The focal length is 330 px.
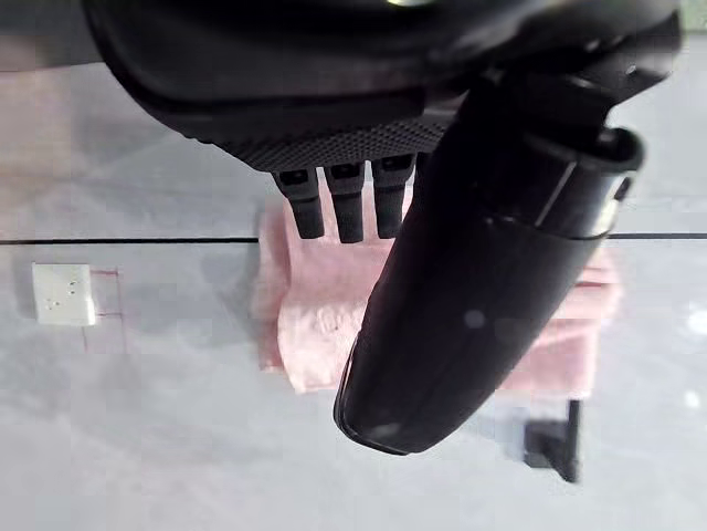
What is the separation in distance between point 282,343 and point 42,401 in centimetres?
43.1

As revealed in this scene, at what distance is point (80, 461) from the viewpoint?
18.73 inches

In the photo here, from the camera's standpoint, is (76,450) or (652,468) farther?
(76,450)

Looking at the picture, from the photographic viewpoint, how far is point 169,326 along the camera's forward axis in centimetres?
43.4

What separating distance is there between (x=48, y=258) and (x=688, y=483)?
81.1 centimetres

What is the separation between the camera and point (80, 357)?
46.5cm

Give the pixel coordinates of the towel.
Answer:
[315, 322]

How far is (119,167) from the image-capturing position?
1.424 ft

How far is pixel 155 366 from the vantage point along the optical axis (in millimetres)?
441

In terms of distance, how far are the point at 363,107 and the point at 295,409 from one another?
0.403m

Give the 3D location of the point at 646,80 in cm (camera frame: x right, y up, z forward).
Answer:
(4.1, 2.9, 4.8)

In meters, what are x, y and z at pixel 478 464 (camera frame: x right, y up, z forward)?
(0.122, -0.201, 0.366)

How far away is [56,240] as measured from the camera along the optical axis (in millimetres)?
464

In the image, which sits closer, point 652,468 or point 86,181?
point 652,468

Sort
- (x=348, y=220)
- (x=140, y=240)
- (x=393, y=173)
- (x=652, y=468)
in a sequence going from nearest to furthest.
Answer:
(x=393, y=173)
(x=348, y=220)
(x=652, y=468)
(x=140, y=240)

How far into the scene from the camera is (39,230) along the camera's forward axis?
18.37 inches

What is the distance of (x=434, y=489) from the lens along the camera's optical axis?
1.237ft

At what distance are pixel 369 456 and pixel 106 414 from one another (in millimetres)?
368
